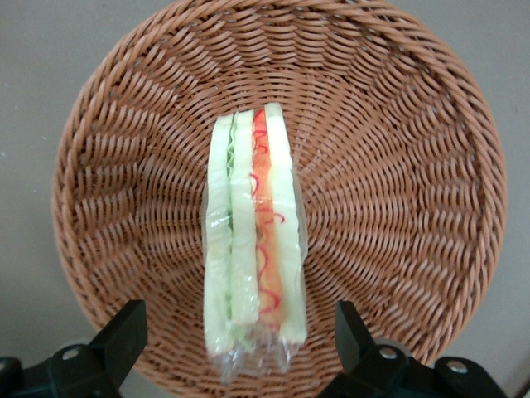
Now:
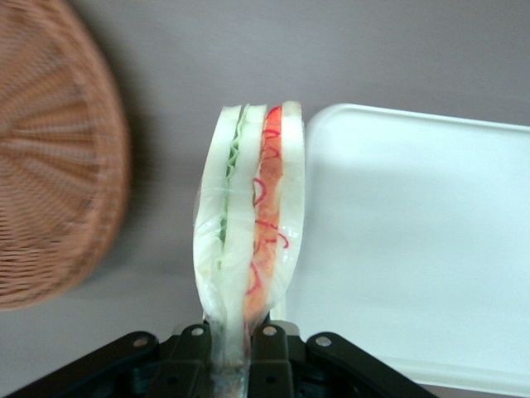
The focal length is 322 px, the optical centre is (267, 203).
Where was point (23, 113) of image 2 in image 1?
[335, 210]
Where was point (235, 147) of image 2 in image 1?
moved
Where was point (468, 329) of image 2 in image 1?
out of view
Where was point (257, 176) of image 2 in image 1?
moved
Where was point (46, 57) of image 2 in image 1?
[393, 173]
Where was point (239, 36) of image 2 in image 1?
out of view
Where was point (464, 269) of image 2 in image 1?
out of view
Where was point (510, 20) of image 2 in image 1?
out of view
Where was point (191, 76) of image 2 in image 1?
[506, 241]
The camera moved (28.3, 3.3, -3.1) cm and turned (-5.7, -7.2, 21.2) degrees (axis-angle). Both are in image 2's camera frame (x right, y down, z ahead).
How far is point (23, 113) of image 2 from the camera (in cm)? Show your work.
In image 1: (335, 210)
Lens distortion: small
With the camera's turn undone = (335, 210) rotated by (5.7, 7.2, -21.2) degrees = (370, 144)
Shift in x = 370 - 23 = 347 px
Pixels from centre = 370 - 267 = 103 px
Depth = (focal length × move right - pixels from centre × move ahead) / shift = (322 × 28.3 - 103 × (-3.1)) / 347 = (9112.6 - (-319.3)) / 347 = 9431.9 / 347 = 27.2 cm
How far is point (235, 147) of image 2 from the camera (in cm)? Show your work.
In image 1: it moved, so can't triangulate
Depth by eye ≈ 14.3 cm
